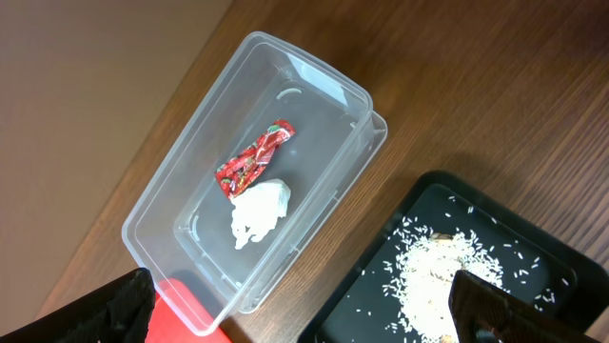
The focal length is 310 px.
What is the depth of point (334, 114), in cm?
42.2
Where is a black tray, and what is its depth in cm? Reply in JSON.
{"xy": [376, 300], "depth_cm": 36.4}
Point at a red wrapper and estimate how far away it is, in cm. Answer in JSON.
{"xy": [252, 158], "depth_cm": 43.5}
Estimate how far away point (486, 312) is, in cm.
7.6
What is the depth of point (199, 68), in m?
0.53
